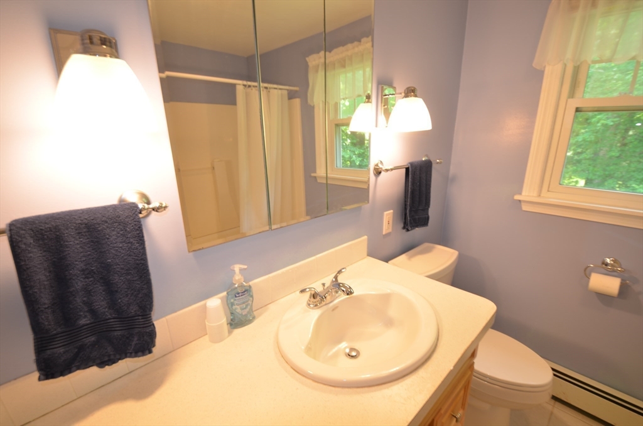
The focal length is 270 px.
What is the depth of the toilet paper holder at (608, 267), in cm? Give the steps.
Edges: (584, 275), (629, 281)
Real size ≈ 21.7 cm
Size in the image = √((629 - 584)² + (281 - 275)²) = 45 px
Distance = focal length · real size / size in the image = 270 · 21.7 / 45 = 130.2 cm
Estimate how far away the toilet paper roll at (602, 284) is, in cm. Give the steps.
Edges: (588, 281), (619, 288)
Real size ≈ 15.4 cm
Size in the image = √((619 - 588)² + (288 - 281)²) = 32 px
Distance = focal length · real size / size in the image = 270 · 15.4 / 32 = 129.9 cm
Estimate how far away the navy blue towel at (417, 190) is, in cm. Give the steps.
Edges: (418, 160), (415, 229)
Real size ≈ 36.1 cm
Size in the image = √((418 - 415)² + (229 - 160)²) = 69 px
Distance = focal length · real size / size in the image = 270 · 36.1 / 69 = 141.3 cm
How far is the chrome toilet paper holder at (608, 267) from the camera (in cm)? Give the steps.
Edges: (584, 268), (629, 282)
Real size ≈ 22.7 cm
Size in the image = √((629 - 584)² + (282 - 268)²) = 47 px
Distance = focal length · real size / size in the image = 270 · 22.7 / 47 = 130.4 cm
